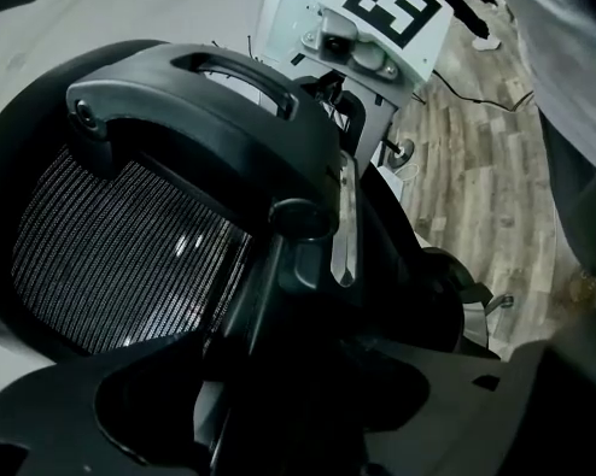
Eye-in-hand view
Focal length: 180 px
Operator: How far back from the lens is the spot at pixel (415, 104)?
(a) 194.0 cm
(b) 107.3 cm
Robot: a
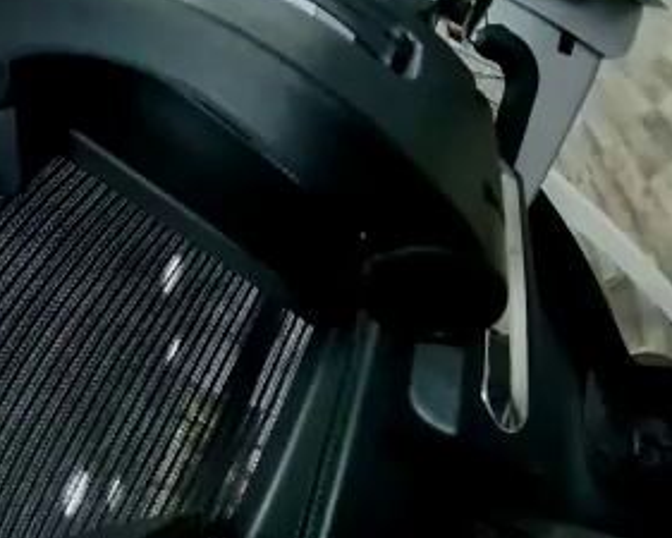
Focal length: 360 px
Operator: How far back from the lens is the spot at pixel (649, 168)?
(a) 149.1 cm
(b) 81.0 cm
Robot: a
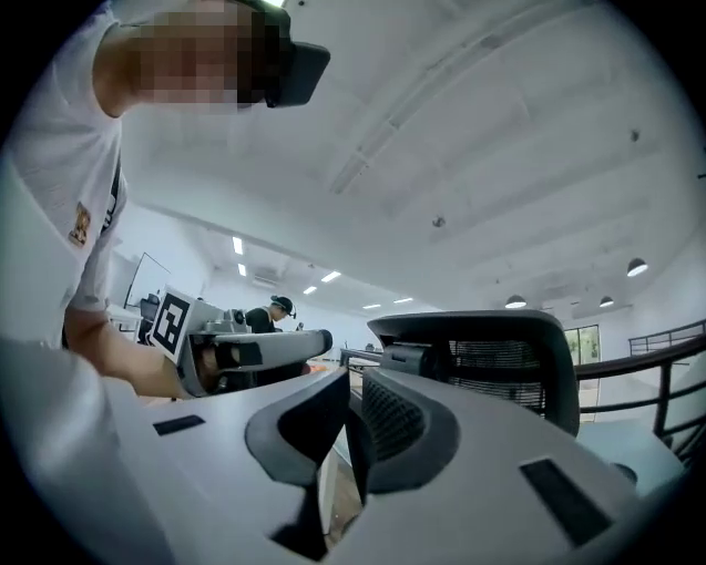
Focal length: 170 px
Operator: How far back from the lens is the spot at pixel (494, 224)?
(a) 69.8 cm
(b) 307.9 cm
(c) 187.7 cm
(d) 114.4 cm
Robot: b
